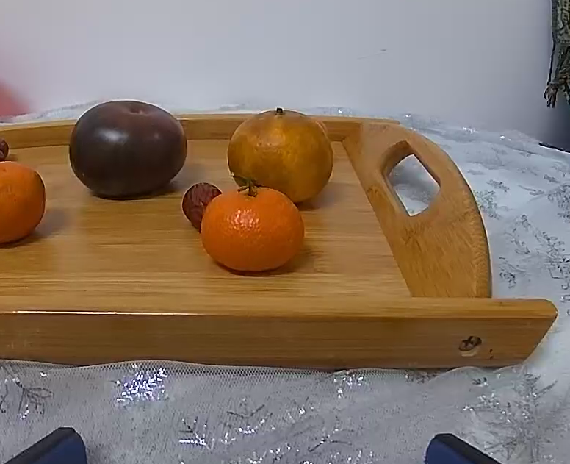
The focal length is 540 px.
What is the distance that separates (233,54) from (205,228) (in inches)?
19.83

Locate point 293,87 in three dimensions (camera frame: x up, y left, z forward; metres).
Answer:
(0.188, -0.012, 0.694)

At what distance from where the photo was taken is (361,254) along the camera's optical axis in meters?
0.245

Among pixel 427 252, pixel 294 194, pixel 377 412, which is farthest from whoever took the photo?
pixel 294 194

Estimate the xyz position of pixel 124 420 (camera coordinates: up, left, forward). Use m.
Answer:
(-0.056, 0.049, 0.154)

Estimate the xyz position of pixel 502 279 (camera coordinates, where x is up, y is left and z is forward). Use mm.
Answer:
(-20, -103, 244)

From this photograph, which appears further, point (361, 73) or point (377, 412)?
point (361, 73)

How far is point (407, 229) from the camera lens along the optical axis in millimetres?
249

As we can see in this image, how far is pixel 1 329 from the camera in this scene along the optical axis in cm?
16.4

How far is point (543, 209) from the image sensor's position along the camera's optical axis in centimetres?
33.9

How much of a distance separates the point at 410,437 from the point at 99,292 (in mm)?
130

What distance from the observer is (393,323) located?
170 millimetres

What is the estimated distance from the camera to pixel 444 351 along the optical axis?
177 mm

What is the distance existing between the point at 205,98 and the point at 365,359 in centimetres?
57.4

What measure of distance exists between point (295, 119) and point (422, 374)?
5.73 inches

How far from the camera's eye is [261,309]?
168 mm

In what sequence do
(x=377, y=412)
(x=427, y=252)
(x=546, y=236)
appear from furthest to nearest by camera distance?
1. (x=546, y=236)
2. (x=427, y=252)
3. (x=377, y=412)

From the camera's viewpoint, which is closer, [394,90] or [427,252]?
[427,252]

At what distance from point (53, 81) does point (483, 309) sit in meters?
0.654

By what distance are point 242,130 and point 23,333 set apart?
152 millimetres

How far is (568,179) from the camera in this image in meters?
0.432

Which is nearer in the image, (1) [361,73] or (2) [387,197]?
(2) [387,197]

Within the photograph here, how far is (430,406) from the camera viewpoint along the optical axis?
168mm
